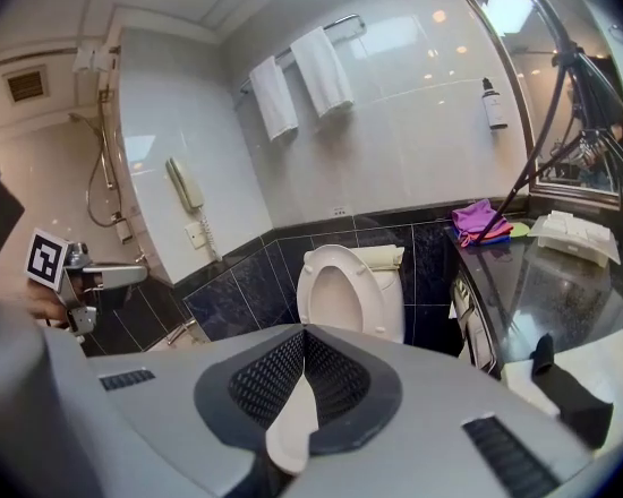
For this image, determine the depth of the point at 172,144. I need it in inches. Somewhere near 18.5 in.
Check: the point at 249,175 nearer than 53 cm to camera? no
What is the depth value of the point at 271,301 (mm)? Close to 908 mm.
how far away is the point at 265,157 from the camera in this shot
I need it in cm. The camera is 76.1 cm from the point at 265,157.
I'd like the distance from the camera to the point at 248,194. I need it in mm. Roughly 801 mm from the viewpoint.
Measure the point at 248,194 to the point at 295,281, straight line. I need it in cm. Roughly 58.0 cm in a straight line.
